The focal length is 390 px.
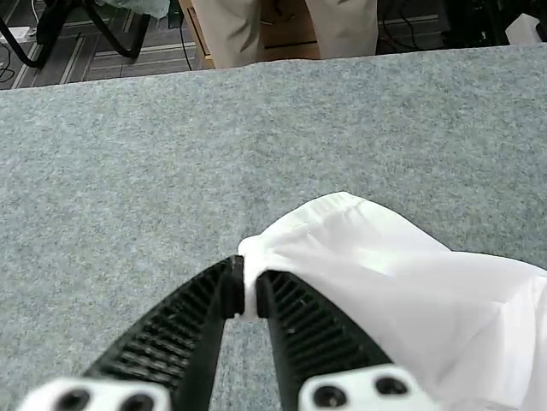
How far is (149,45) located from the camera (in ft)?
5.288

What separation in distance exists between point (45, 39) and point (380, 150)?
1761mm

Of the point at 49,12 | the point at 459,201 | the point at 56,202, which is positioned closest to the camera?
the point at 459,201

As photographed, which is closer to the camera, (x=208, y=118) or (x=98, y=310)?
(x=98, y=310)

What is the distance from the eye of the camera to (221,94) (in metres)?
0.520

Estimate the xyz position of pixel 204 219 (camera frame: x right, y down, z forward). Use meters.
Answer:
(-0.064, 0.020, 0.430)

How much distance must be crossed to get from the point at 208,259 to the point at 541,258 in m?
0.305

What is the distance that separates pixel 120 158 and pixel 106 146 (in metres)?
0.035

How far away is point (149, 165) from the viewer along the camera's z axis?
0.484 metres

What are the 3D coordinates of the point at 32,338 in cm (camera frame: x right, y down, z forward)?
(-23.7, 14.2, 40.2)

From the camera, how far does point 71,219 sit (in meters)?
0.468

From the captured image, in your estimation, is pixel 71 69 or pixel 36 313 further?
pixel 71 69

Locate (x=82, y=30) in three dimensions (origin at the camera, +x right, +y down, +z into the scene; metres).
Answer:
(-0.821, -0.778, 1.785)

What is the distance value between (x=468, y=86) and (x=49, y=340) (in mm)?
524

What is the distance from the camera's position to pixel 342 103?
18.51 inches

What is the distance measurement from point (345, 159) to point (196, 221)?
18.0 cm

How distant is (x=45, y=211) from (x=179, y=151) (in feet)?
0.594

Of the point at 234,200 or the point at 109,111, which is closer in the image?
the point at 234,200

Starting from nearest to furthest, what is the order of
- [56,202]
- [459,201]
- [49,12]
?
1. [459,201]
2. [56,202]
3. [49,12]

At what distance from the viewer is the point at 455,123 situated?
0.420 meters

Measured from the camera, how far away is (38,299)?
1.390 feet

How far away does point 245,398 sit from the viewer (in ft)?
1.033

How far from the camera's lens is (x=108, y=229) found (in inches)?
17.69
